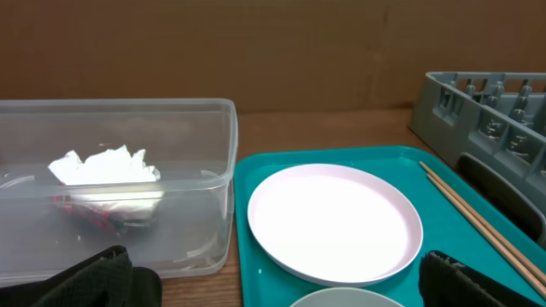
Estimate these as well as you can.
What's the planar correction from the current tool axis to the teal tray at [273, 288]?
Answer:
0.4 centimeters left / 15.4 centimeters down
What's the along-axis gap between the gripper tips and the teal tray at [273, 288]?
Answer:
Roughly 12.0 centimeters
